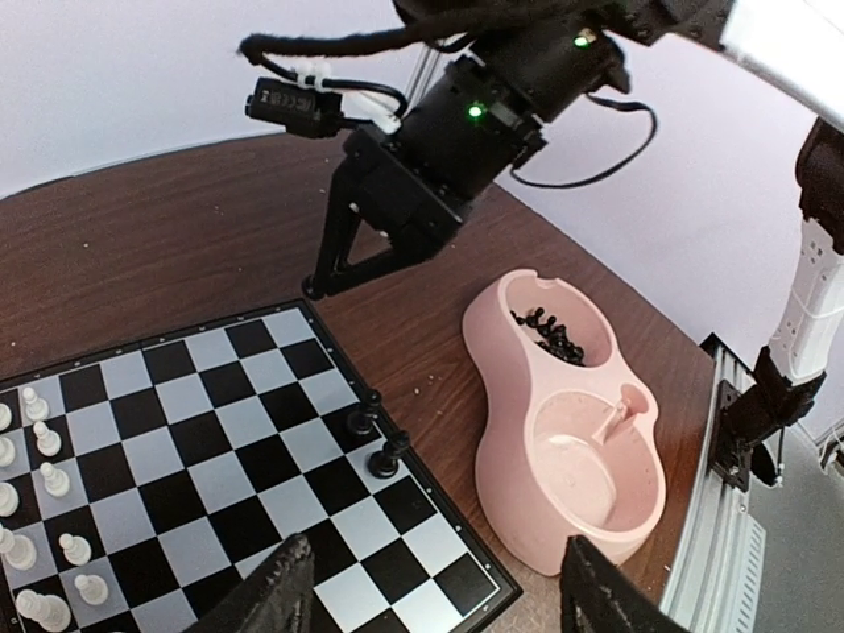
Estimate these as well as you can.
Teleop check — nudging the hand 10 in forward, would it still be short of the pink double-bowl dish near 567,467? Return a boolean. false
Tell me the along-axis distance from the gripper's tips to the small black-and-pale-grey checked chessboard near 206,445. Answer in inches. 4.9 in
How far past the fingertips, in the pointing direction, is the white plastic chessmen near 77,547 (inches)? 1.3 in
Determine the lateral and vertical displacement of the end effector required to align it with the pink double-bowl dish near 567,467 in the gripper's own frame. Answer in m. right: 0.106 m, down: 0.157 m
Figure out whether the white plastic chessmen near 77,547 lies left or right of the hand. left
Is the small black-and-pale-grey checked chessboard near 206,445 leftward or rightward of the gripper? left
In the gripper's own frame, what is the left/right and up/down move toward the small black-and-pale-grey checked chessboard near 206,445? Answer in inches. left: 5.5 in, down: 2.9 in
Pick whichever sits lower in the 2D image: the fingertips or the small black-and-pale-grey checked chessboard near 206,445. the fingertips
